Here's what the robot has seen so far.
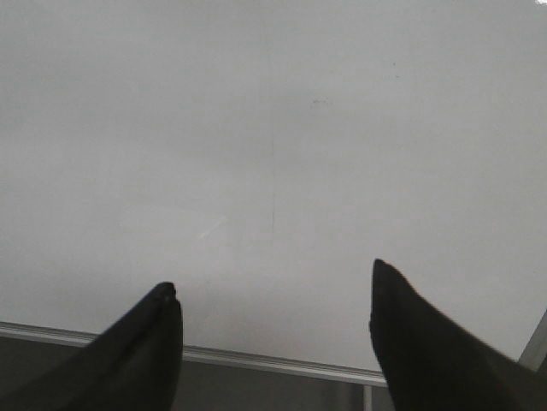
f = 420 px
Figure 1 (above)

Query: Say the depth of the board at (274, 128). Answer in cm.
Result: Approximately 29.6 centimeters.
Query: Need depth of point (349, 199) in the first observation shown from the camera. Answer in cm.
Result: 31.7 centimeters, roughly.
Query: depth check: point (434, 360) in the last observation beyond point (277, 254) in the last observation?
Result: nope
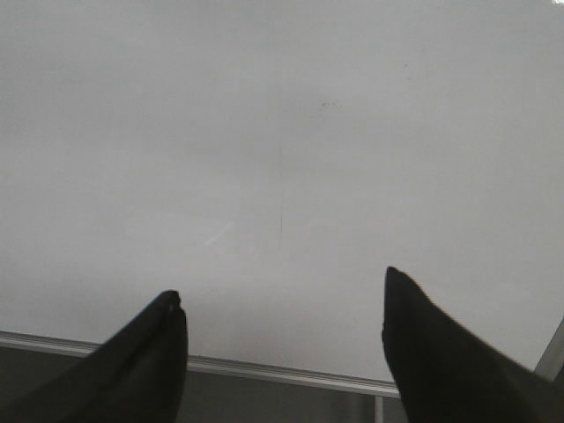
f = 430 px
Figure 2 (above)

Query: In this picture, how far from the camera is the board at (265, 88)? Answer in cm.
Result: The board at (265, 88) sits about 28.4 centimeters away.
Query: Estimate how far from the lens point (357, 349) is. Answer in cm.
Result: That's 38.2 centimeters.
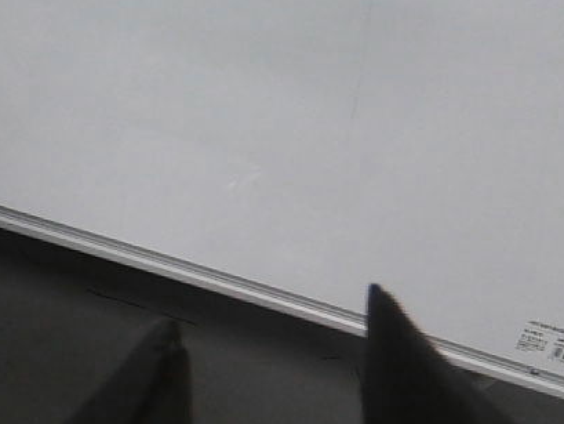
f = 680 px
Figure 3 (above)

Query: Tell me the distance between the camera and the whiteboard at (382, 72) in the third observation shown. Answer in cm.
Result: Somewhere near 40.1 centimeters.
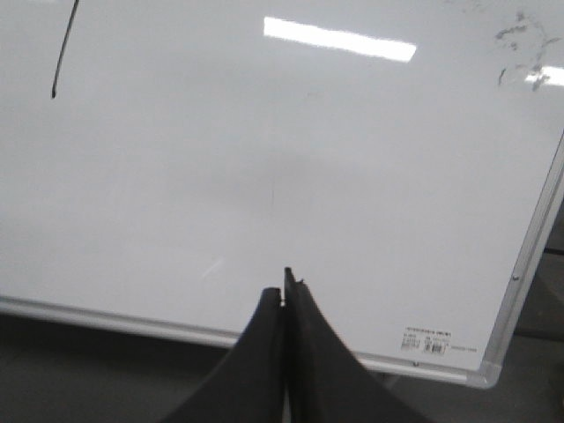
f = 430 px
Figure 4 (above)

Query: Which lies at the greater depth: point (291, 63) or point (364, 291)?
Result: Probably point (364, 291).
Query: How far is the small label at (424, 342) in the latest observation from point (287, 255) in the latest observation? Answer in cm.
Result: About 16.7 centimeters.
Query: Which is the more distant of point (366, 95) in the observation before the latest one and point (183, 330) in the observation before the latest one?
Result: The farther one is point (183, 330) in the observation before the latest one.
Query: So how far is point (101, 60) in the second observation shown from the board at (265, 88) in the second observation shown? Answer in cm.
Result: I'd say 10.7 centimeters.
